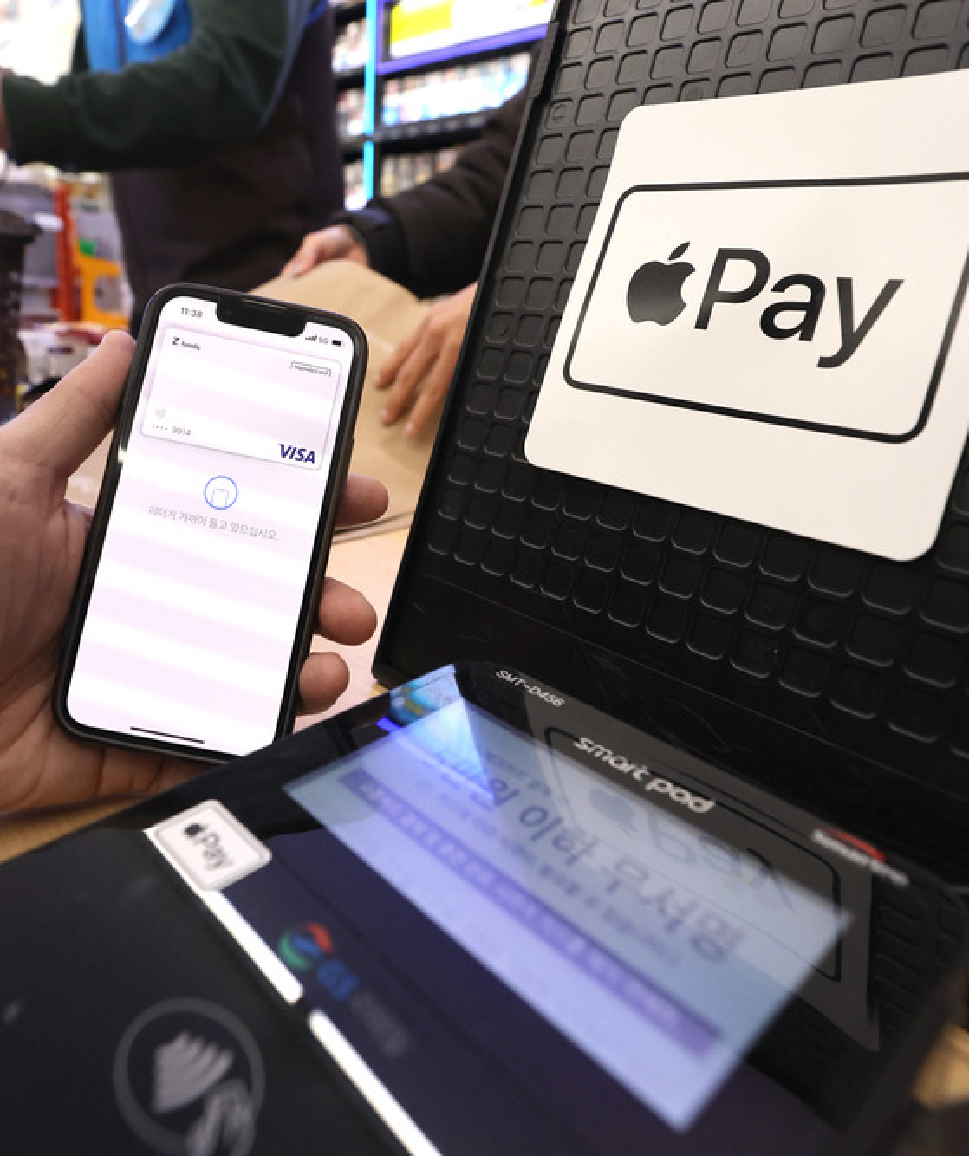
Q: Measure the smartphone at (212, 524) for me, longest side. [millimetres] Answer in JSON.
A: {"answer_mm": 144}
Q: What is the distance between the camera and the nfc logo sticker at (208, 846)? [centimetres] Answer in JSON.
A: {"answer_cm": 25.2}
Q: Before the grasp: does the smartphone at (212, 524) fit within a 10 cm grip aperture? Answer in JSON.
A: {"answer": true}
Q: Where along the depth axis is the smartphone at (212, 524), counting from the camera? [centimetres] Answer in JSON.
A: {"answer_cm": 34.4}
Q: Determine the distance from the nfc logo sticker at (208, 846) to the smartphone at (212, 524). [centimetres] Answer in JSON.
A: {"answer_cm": 12.3}
